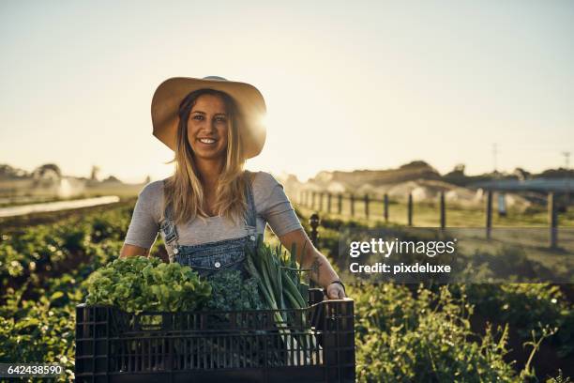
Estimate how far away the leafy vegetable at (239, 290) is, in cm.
235.9
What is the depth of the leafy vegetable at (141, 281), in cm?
215.2
